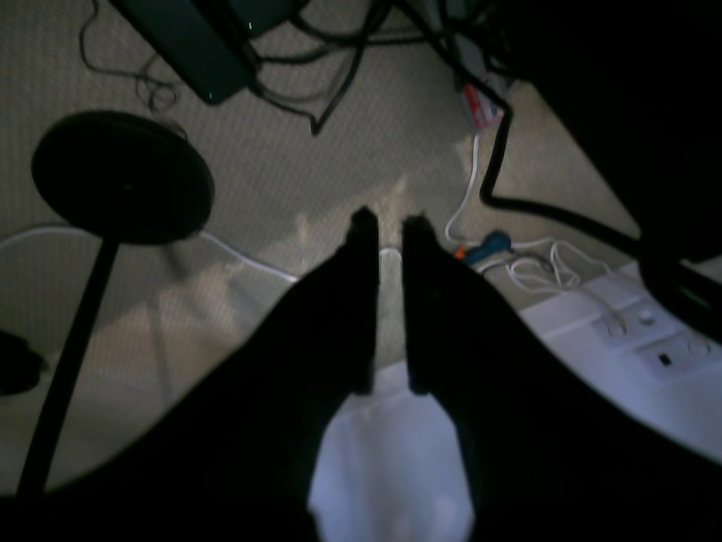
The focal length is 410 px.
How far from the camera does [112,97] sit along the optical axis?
49.9 cm

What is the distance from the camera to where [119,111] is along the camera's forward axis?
0.511 metres

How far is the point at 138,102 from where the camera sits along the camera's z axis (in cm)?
50.6

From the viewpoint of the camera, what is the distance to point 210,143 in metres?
0.556
